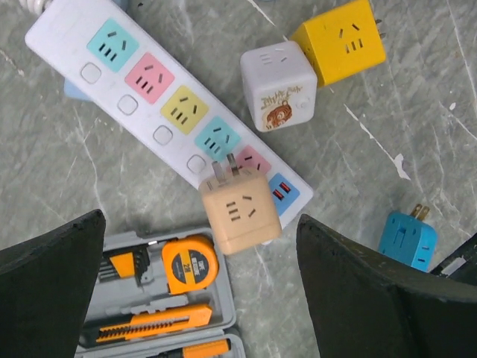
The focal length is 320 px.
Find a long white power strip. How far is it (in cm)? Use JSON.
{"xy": [83, 36], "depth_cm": 27.9}
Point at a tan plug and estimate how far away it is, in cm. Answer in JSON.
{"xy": [235, 190], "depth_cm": 26.2}
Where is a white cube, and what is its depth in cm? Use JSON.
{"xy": [276, 70], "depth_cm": 27.6}
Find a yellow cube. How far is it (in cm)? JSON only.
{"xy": [338, 40], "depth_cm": 28.0}
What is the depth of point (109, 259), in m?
0.358
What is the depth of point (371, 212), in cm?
36.6
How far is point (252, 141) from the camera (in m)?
0.315
